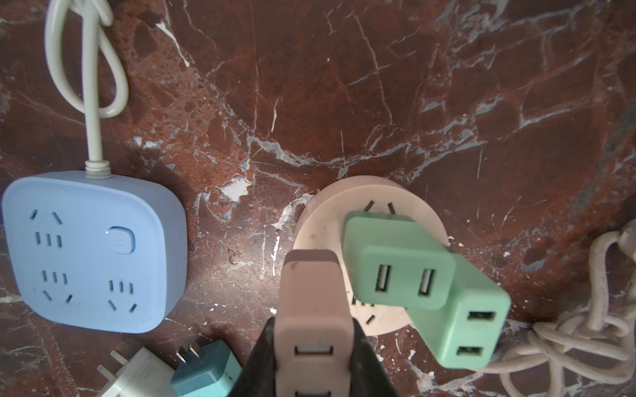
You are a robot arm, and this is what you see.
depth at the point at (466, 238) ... 17 cm
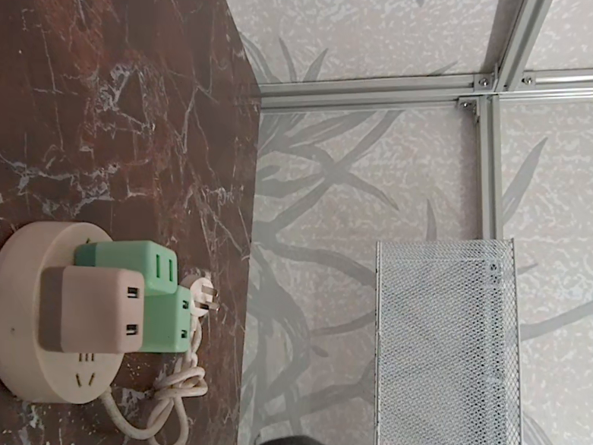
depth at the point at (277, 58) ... 85 cm
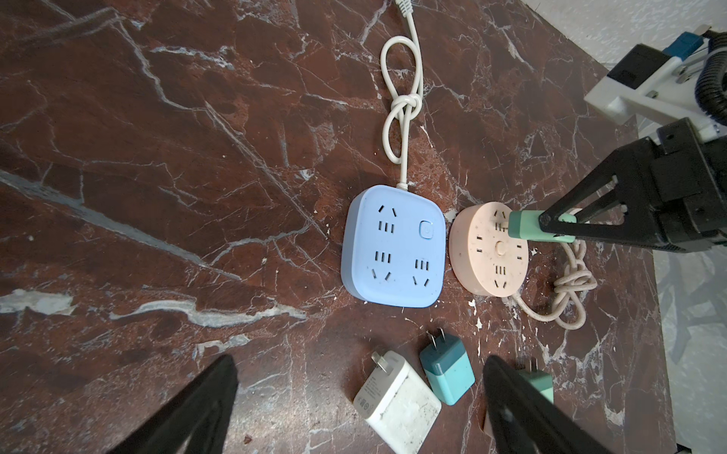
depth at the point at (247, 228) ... 21 cm
